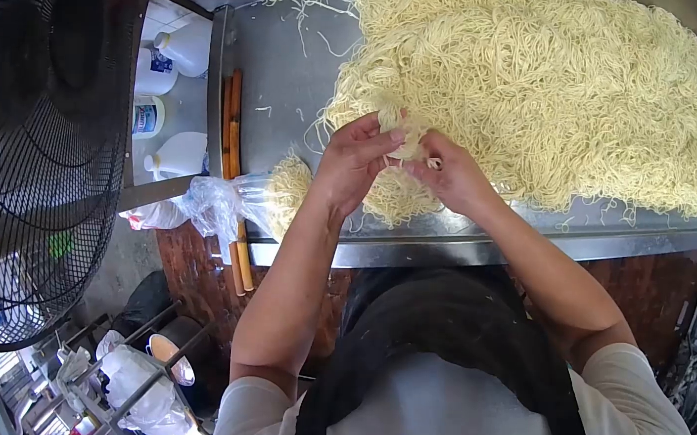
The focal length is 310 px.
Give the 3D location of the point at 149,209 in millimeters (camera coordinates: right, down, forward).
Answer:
(-1055, -44, 1344)

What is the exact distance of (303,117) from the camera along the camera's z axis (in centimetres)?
59.3

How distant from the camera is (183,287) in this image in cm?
185.0

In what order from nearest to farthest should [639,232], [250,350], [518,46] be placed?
[250,350]
[518,46]
[639,232]

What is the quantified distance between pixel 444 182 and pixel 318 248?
173 millimetres

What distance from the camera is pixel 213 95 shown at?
1.937 ft

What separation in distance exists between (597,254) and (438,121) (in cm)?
45.6

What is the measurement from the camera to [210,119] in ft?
1.983

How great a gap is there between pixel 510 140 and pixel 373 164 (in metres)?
0.250

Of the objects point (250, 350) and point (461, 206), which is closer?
point (250, 350)

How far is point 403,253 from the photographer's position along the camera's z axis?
0.573 metres

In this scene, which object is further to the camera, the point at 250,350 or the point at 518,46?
the point at 518,46

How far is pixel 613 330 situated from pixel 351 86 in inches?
21.90

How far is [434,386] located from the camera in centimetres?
20.5

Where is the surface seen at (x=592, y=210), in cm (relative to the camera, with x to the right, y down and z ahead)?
(50.5, -1.9, 48.7)

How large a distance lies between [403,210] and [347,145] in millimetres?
251

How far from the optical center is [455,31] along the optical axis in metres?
0.395

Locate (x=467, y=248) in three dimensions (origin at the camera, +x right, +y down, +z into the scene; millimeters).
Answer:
(227, 59, 548)

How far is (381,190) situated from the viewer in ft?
1.775

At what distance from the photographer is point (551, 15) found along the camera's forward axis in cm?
37.3

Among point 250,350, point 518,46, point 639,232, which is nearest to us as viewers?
point 250,350

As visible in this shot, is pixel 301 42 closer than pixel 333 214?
No

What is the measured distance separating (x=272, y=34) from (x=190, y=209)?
1.308ft
